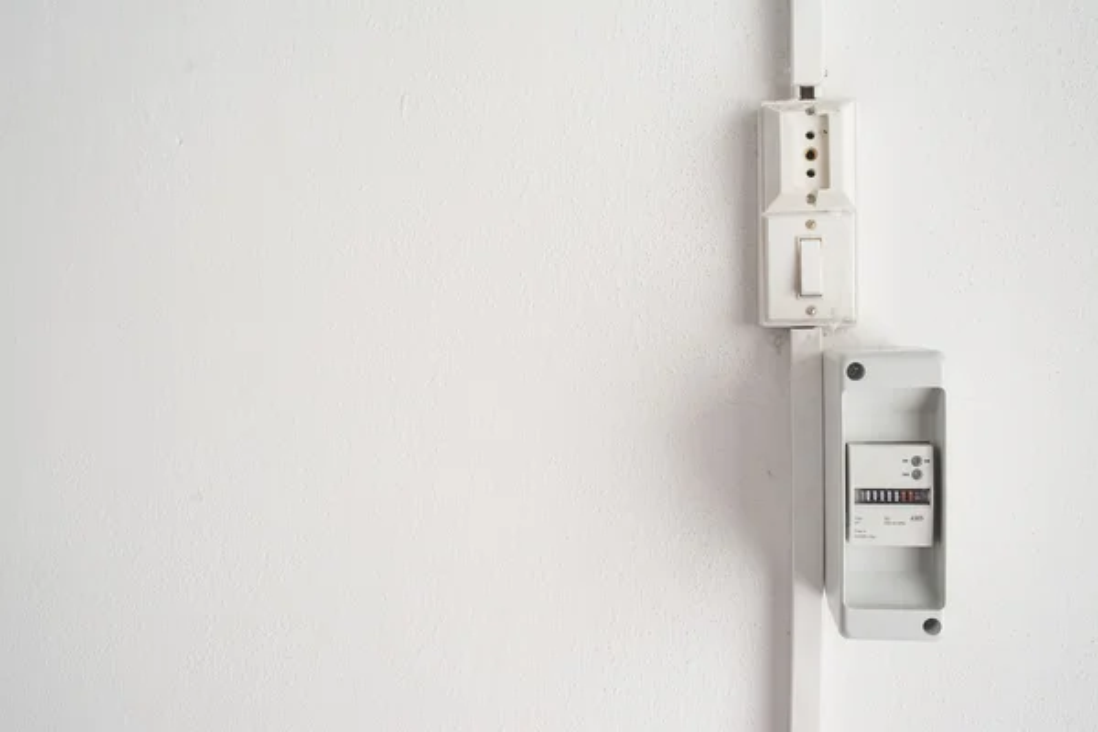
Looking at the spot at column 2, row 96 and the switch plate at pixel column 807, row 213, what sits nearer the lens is the switch plate at pixel column 807, row 213.
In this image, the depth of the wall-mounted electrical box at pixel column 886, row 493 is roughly 393 mm.
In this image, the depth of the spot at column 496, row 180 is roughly 456 mm.
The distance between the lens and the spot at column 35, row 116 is 495 mm.
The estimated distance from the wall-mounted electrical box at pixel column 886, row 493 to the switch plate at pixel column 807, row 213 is 135 mm.
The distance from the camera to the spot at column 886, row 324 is 432 mm.
